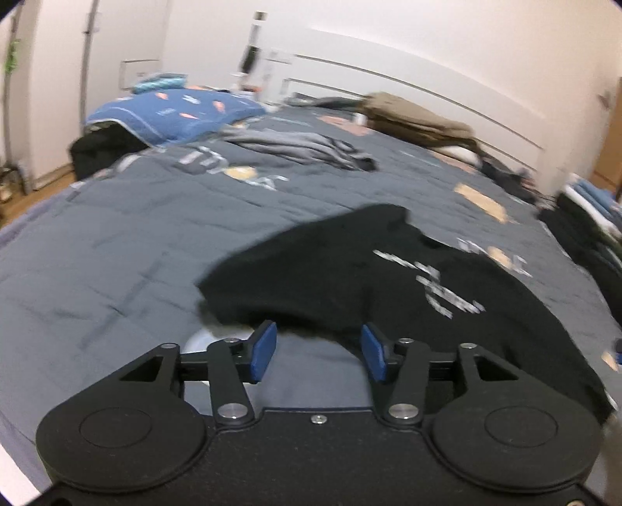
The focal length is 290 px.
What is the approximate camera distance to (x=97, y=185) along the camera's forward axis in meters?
0.367

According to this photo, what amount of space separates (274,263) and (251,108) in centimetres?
101.2

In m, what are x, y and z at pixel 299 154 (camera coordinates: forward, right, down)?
(0.648, -0.046, -0.237)

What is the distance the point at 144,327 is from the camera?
0.227 meters

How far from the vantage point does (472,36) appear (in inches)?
47.42

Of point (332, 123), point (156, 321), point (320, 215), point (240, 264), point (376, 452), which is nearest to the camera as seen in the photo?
point (376, 452)

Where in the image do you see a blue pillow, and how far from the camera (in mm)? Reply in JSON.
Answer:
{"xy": [175, 113], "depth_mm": 700}

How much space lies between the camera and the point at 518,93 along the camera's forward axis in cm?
131.0

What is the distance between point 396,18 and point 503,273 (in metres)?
1.686

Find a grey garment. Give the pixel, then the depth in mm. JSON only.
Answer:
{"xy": [299, 146], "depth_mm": 656}

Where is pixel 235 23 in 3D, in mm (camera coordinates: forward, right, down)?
(1443, -567, -1581)

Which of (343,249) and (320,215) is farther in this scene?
(320,215)

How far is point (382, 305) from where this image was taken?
298mm

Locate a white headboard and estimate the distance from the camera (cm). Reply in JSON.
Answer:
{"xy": [427, 85], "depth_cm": 142.4}

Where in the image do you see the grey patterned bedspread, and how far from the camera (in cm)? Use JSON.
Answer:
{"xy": [136, 233], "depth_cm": 32.5}

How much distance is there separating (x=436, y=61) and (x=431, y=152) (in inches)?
27.08

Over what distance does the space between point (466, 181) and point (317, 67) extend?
3.766 feet

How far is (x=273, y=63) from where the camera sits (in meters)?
1.580

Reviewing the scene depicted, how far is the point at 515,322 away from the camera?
0.347 meters

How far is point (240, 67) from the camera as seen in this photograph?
5.284 ft

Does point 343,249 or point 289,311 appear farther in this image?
point 343,249

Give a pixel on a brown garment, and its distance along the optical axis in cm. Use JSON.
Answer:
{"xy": [420, 120], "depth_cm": 126.0}
